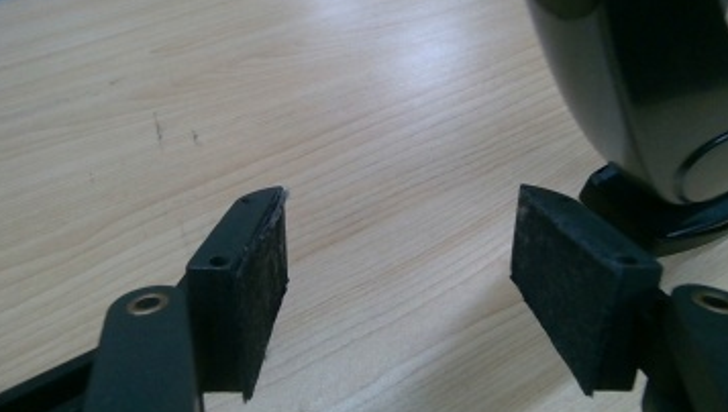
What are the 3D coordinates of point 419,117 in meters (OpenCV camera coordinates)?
(0.034, -0.055, 0.274)

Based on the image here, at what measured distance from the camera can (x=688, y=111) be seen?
12.2 centimetres

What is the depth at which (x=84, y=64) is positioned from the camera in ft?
1.095

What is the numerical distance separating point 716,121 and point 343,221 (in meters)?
0.153

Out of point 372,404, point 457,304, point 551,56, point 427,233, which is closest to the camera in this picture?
point 551,56

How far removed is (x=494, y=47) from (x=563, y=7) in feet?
0.767

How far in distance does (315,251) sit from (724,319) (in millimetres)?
171

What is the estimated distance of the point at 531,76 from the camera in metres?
0.292

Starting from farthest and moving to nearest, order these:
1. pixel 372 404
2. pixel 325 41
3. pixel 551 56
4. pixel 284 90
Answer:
pixel 325 41
pixel 284 90
pixel 372 404
pixel 551 56

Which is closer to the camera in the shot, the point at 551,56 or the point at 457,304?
the point at 551,56

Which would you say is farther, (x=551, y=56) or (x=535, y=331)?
(x=535, y=331)

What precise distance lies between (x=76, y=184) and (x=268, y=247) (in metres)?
0.224

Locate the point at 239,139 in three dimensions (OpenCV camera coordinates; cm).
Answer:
(-7.7, -4.1, 27.0)

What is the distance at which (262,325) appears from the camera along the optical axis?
0.280 feet

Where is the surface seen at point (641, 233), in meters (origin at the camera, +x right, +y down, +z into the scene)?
(0.122, 0.012, 0.196)

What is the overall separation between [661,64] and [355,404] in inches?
5.86

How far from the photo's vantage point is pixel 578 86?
121 mm

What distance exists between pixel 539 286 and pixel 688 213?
15.0 cm

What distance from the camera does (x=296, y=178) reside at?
24.7 cm

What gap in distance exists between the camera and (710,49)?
106 millimetres

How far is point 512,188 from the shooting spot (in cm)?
23.4

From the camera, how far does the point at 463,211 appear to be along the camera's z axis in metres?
0.227

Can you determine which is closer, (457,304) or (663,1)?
(663,1)
